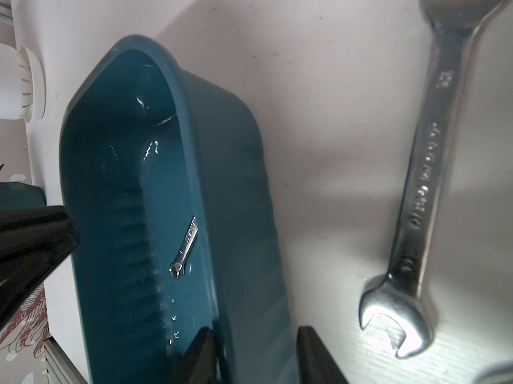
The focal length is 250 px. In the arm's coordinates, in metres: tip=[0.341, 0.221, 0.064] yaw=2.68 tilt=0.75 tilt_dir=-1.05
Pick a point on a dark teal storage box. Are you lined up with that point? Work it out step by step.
Dark teal storage box: at (161, 144)
Where the gripper would land if it went straight down: (253, 339)
Error right in the picture ≈ -0.124 m
Error up in the picture ≈ 0.083 m
Picture right, in the arm's axes = (cos(yaw), sin(yaw)) = (cos(2.68), sin(2.68)) = (-0.895, 0.445)
Picture up, in the arm's axes = (-sin(yaw), cos(yaw)) = (-0.445, -0.895)
Move = error right × picture right + error up × picture up = -0.124 × (-0.895, 0.445) + 0.083 × (-0.445, -0.895) = (0.074, -0.129) m
New position = tip + move = (0.341, 0.221) + (0.074, -0.129) = (0.415, 0.092) m
Distance to move = √(0.074² + (-0.129)²) = 0.149 m
Lined up (within 0.02 m)? 0.149 ≥ 0.02, so no
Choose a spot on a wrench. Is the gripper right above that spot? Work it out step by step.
Wrench: at (458, 15)
Where the gripper would land if it went straight down: (253, 339)
Error right in the picture ≈ 0.056 m
Error up in the picture ≈ 0.114 m
Picture right, in the arm's axes = (cos(yaw), sin(yaw)) = (cos(2.68), sin(2.68)) = (-0.895, 0.445)
Picture up, in the arm's axes = (-sin(yaw), cos(yaw)) = (-0.445, -0.895)
Move = error right × picture right + error up × picture up = 0.056 × (-0.895, 0.445) + 0.114 × (-0.445, -0.895) = (-0.101, -0.077) m
New position = tip + move = (0.341, 0.221) + (-0.101, -0.077) = (0.240, 0.144) m
Distance to move = √((-0.101)² + (-0.077)²) = 0.127 m
Lined up (within 0.02 m)? 0.127 ≥ 0.02, so no
